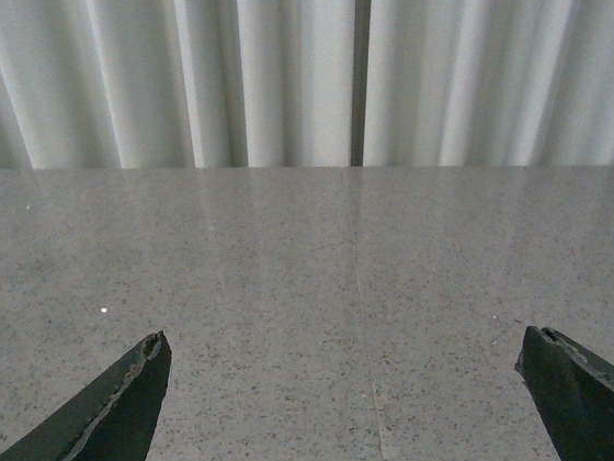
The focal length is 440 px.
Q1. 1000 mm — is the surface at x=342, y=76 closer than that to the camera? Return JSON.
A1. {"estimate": true}

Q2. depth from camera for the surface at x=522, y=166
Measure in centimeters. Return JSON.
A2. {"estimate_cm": 68.9}

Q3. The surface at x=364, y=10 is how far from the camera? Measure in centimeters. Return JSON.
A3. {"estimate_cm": 60.9}

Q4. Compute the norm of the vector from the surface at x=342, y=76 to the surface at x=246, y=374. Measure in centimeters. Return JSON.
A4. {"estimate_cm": 47.0}

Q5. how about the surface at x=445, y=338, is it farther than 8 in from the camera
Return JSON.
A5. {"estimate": true}

